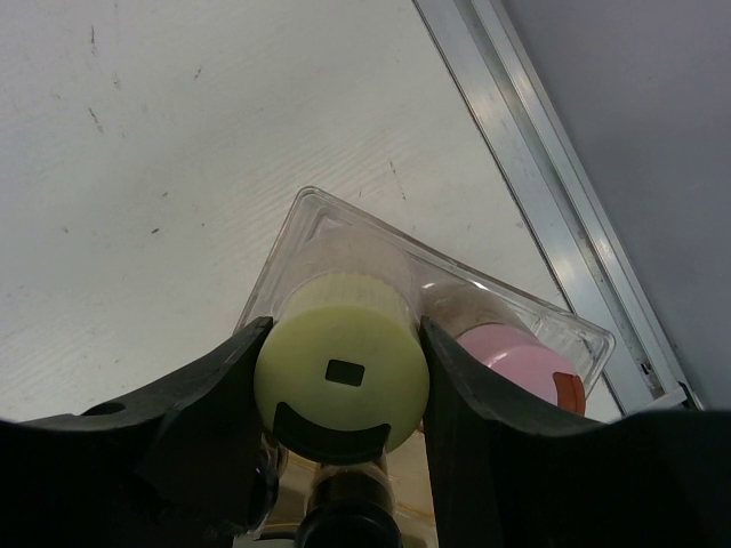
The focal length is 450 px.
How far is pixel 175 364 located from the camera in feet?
0.877

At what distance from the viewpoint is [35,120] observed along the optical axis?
25.0cm

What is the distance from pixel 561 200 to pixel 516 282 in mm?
64

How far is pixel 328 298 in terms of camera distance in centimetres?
11.8

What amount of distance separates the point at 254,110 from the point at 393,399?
19.9cm

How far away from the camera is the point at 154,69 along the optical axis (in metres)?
0.249

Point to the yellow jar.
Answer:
(344, 368)

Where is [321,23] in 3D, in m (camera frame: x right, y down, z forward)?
(-0.025, -0.144, 0.249)

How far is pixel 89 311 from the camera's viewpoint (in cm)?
26.2

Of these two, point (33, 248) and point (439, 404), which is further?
point (33, 248)

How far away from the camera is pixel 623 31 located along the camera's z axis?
0.701 ft

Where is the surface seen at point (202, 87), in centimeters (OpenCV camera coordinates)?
(-9.2, -10.9, 25.1)

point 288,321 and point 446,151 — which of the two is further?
point 446,151

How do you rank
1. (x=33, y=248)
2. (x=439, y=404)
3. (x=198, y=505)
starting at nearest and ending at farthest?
(x=198, y=505)
(x=439, y=404)
(x=33, y=248)

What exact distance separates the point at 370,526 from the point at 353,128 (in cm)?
20.0

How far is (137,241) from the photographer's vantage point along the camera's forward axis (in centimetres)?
25.9

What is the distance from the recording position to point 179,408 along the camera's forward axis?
77mm

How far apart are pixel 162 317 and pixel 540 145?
25.3 cm
